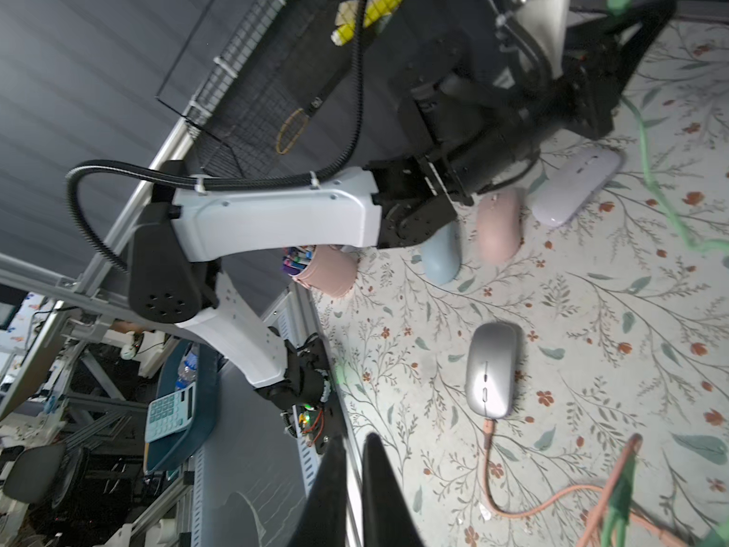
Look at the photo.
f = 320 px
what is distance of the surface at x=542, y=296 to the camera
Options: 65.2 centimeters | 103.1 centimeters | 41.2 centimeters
41.2 centimeters

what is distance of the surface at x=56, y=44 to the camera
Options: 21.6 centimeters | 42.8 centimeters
42.8 centimeters

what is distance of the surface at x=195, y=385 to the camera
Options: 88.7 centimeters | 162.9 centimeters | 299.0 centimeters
88.7 centimeters

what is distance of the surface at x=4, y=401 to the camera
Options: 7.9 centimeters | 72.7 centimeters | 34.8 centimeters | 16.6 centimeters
72.7 centimeters

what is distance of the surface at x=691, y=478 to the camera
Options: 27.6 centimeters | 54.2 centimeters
27.6 centimeters

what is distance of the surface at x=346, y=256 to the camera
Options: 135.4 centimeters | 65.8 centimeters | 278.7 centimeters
65.8 centimeters

